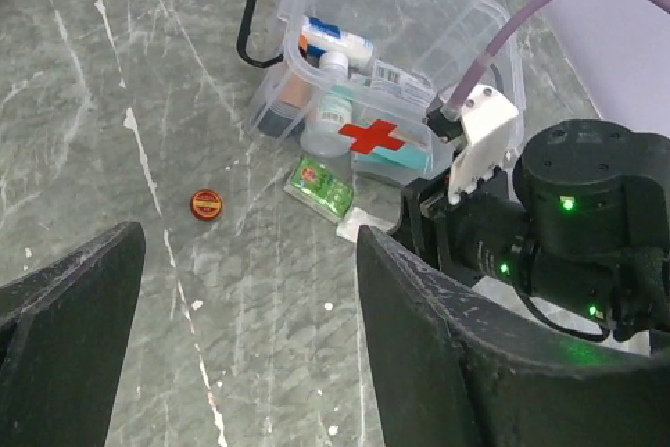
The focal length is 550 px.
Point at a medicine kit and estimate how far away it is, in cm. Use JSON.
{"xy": [372, 34], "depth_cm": 57.0}
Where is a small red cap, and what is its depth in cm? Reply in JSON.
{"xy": [205, 200], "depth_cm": 44.9}
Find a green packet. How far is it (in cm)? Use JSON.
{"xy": [310, 183], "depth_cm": 47.8}
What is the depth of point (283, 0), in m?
0.423
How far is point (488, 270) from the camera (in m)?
0.369
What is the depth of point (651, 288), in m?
0.284
